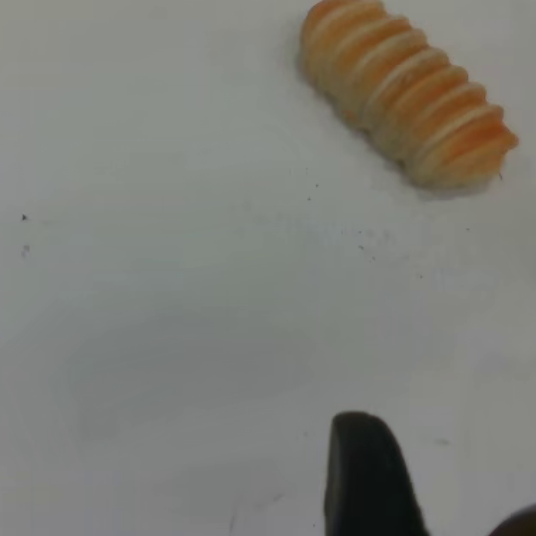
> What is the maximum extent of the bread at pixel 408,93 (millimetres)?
146
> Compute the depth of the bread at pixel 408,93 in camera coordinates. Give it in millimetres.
473
